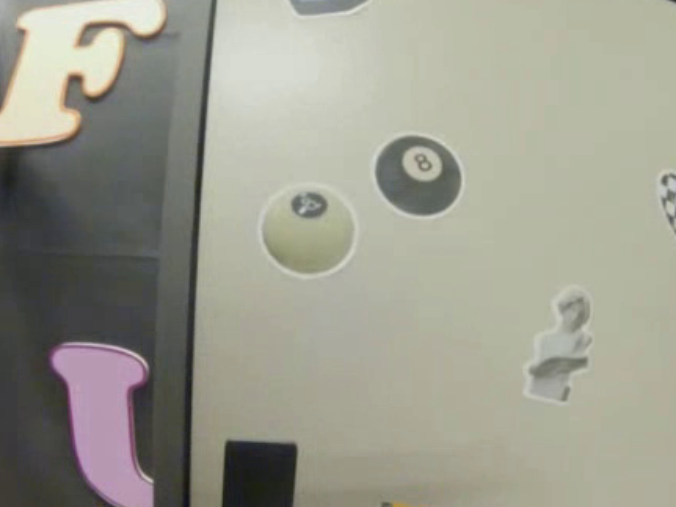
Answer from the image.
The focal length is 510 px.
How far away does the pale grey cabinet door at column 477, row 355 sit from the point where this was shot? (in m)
0.238 m.
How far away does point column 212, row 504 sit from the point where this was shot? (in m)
0.211 m.
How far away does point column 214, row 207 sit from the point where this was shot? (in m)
0.235 m.
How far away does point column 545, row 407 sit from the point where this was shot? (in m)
0.238 m.
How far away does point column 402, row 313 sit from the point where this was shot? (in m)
0.237 m.
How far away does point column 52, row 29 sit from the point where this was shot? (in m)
0.687 m.
